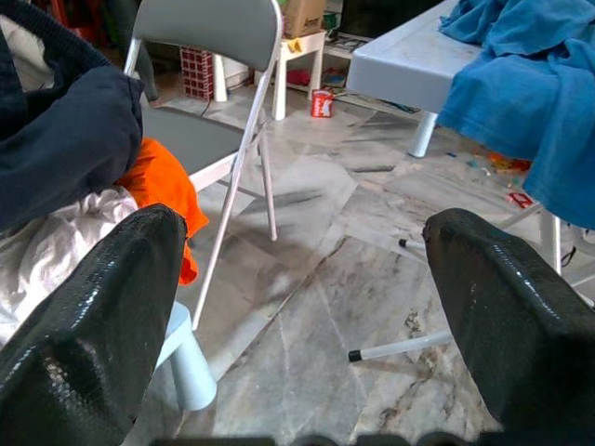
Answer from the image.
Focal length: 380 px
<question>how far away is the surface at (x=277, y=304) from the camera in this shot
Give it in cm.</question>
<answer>Maybe 108 cm.</answer>
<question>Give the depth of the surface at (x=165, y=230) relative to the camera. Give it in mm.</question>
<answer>Its depth is about 85 mm.</answer>
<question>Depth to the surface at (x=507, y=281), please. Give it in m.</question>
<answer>I'd say 0.07 m.</answer>
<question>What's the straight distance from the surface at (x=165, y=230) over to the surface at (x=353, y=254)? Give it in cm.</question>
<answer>Roughly 122 cm in a straight line.</answer>
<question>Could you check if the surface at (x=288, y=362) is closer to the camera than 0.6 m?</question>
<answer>no</answer>
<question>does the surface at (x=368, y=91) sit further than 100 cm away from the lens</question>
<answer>no</answer>
